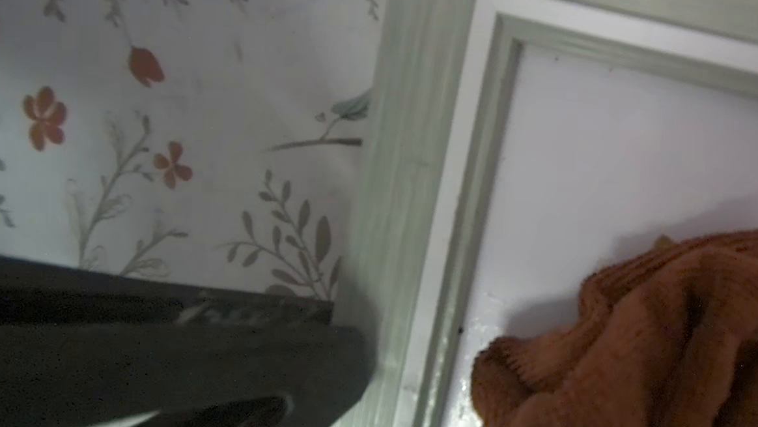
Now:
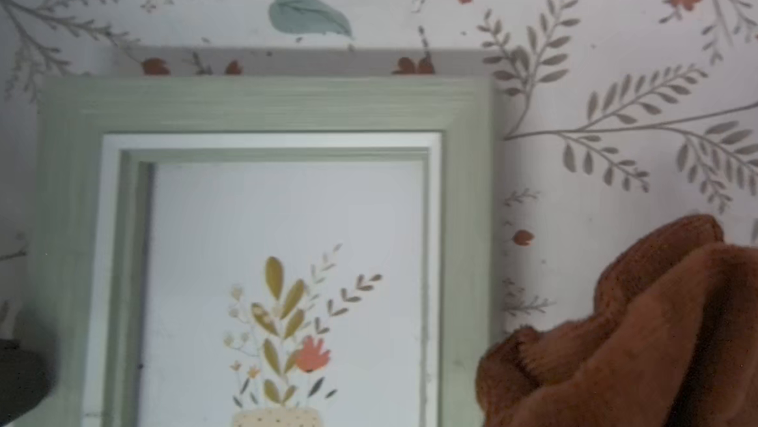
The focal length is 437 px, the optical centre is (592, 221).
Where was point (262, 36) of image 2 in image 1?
out of view
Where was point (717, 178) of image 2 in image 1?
out of view
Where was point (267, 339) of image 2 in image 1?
hidden
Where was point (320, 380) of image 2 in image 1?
hidden
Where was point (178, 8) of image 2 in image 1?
out of view
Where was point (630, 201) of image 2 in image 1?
out of view
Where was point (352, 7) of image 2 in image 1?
out of view
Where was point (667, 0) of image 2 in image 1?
out of view
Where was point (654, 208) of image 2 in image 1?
out of view
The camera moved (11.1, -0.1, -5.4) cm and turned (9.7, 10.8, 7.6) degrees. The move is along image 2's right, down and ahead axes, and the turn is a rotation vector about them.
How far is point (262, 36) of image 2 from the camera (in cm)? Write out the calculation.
Match in image 1: out of view, so can't triangulate
Depth by eye ~ 16.4 cm
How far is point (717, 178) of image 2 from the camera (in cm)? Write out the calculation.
Match in image 1: out of view, so can't triangulate
Depth by eye ~ 16.7 cm
